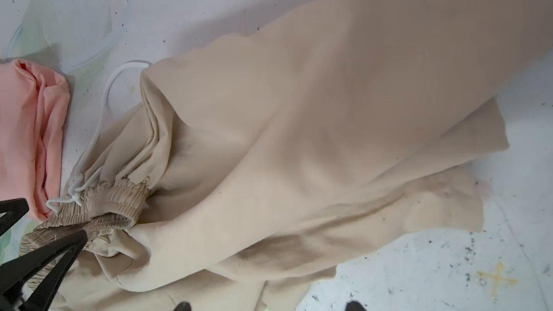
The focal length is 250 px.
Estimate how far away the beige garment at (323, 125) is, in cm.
17.3
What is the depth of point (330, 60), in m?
0.16
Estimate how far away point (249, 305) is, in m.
0.24
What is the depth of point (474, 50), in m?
0.16
